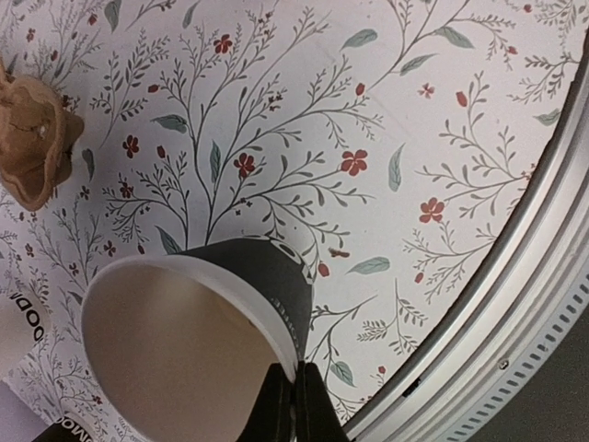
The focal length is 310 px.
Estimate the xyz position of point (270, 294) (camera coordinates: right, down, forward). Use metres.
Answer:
(-0.007, 0.026, 0.101)

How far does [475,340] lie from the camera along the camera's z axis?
21.5cm

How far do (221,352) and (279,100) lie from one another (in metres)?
0.156

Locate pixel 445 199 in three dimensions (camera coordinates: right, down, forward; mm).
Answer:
(105, -12, 197)

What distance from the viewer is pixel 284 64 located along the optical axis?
192mm

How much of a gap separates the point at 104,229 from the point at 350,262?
0.207m

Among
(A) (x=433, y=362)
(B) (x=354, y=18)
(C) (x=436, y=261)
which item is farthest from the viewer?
(A) (x=433, y=362)

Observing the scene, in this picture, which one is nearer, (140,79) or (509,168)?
(509,168)

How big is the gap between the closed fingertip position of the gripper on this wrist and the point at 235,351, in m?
0.064

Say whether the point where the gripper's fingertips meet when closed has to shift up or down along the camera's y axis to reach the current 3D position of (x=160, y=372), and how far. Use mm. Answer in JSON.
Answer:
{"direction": "down", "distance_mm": 19}

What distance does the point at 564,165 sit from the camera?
175mm

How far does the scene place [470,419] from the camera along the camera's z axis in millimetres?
234

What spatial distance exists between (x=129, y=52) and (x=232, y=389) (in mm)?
245

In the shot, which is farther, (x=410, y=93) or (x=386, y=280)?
(x=386, y=280)

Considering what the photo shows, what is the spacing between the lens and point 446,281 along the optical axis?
0.209 m

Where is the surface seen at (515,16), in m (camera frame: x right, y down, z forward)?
(0.164, -0.147, 0.157)

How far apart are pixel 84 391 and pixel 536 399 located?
0.538 m

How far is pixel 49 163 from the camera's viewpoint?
0.603ft

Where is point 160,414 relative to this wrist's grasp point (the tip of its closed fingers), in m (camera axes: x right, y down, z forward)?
(-0.056, 0.032, 0.013)

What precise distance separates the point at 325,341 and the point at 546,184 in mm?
211

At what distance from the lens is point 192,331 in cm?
14.5

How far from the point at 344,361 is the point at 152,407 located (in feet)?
0.551

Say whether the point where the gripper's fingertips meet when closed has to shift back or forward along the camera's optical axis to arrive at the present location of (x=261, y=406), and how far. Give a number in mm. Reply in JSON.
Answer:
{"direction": "back", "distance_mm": 27}

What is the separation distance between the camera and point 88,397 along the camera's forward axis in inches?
12.15

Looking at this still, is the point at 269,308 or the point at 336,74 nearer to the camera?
the point at 269,308

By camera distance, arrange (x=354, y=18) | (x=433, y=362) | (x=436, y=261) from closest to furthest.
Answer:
1. (x=354, y=18)
2. (x=436, y=261)
3. (x=433, y=362)

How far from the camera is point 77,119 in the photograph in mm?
217
